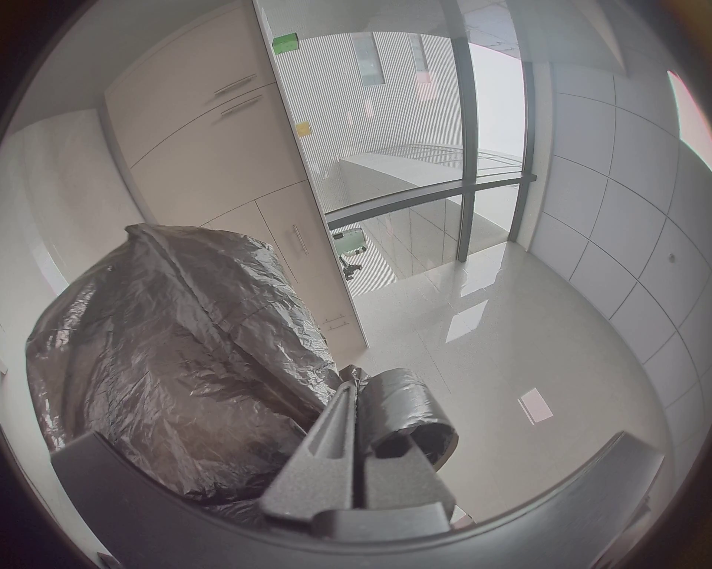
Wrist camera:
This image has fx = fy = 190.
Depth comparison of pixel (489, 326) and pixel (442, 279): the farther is pixel (442, 279).
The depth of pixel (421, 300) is 1.67 m.
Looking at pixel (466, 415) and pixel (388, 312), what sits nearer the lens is pixel (466, 415).
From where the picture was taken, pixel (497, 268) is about 1.70 m away.
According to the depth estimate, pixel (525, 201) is 1.57 m from the camera.
